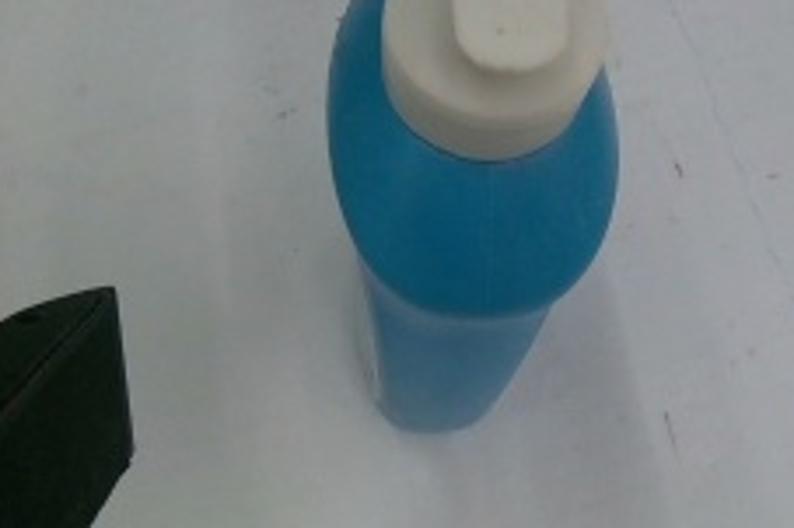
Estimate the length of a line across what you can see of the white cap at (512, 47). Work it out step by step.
Actual size ≈ 3.1 cm
Endpoints: (383, 47), (606, 47)
Size in pixels = 606 − 383 = 223 px
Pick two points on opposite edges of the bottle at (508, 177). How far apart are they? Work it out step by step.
Actual size ≈ 4.7 cm
Endpoints: (336, 191), (612, 169)
Size in pixels = √((612 − 336)² + (191 − 169)²) = 277 px
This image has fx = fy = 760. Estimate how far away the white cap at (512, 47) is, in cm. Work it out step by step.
Distance = focal length × actual size ÷ size in pixels = 760 × 3.1 ÷ 223 = 10.6 cm
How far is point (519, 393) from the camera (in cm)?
28.1
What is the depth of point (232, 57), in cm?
32.3
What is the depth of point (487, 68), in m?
0.10
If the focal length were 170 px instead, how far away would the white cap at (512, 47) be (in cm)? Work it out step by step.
Distance = focal length × actual size ÷ size in pixels = 170 × 3.1 ÷ 223 = 2.4 cm
